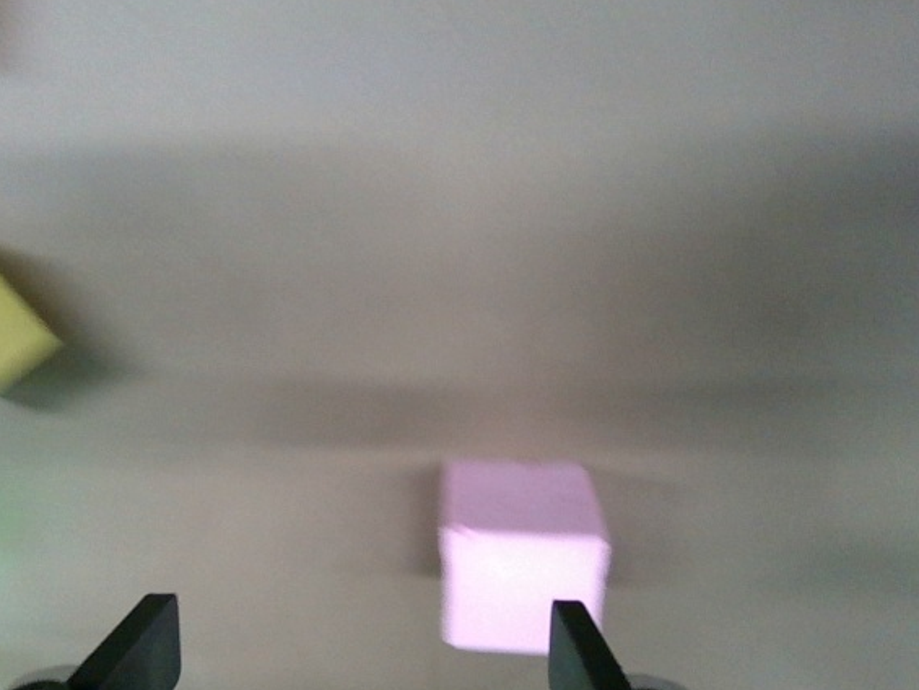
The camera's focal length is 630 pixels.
Question: how wide the pink block at [524, 541] is? Reply in plain English.
Answer: The pink block at [524, 541] measures 6.5 cm across.

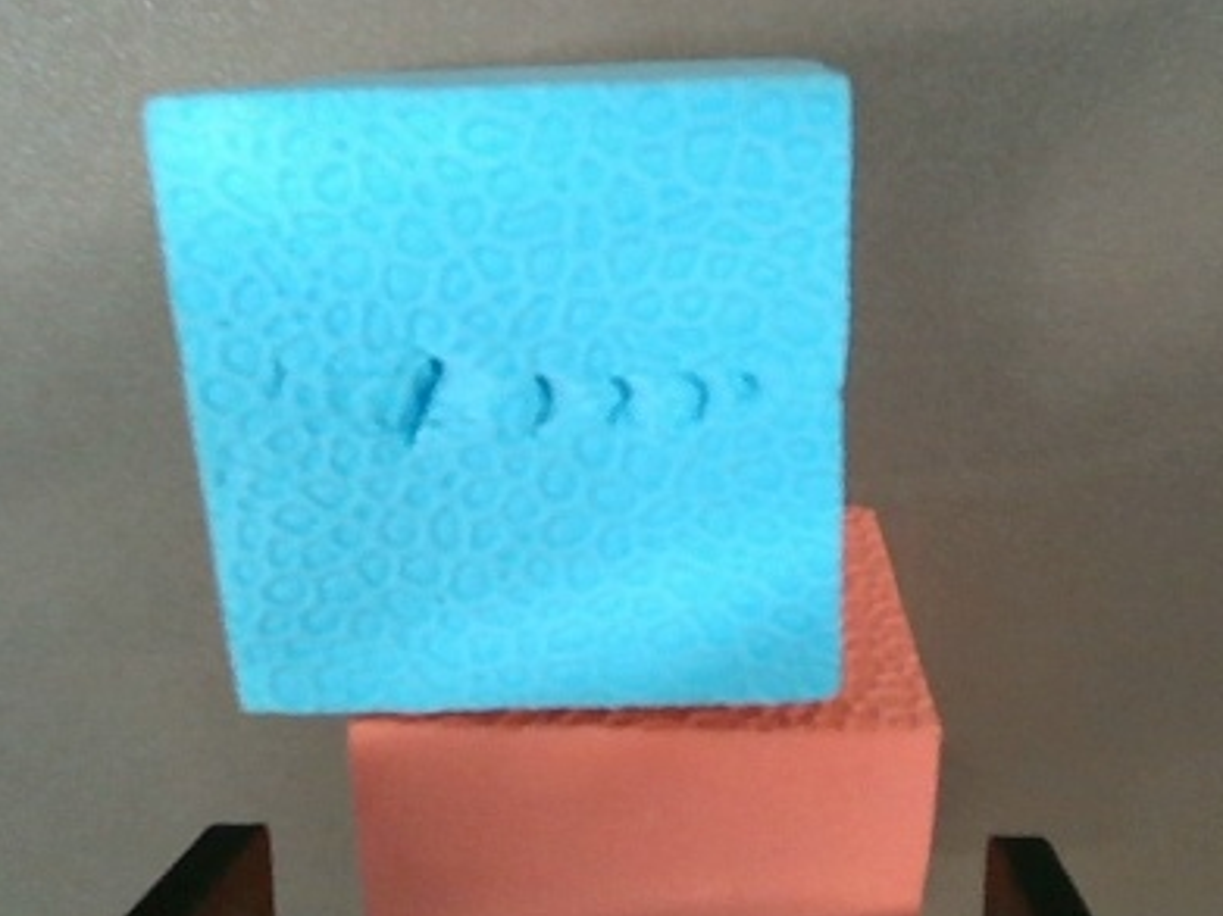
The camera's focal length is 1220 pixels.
Question: how wide the light blue block at [514, 323] is? Reply in plain English.
Answer: The light blue block at [514, 323] measures 5.8 cm across.

